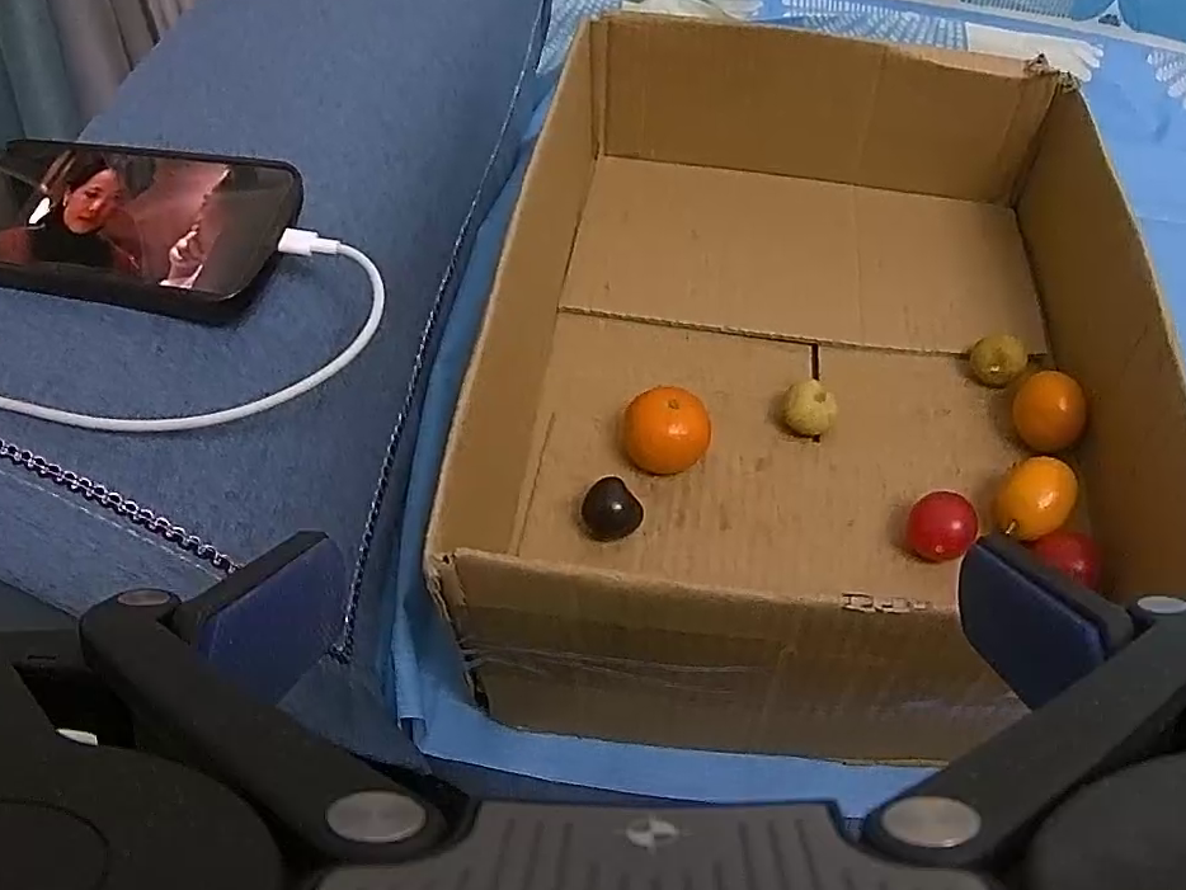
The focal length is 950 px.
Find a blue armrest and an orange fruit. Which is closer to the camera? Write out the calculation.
Blue armrest: at (363, 47), depth ≈ 45.0 cm
Orange fruit: at (667, 431), depth ≈ 40.3 cm
Comparison: 40.3 < 45.0
Answer: orange fruit
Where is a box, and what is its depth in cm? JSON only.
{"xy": [744, 213], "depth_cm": 53.9}
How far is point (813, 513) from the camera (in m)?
0.408
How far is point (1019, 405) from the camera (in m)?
0.427
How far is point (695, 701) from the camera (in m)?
0.324
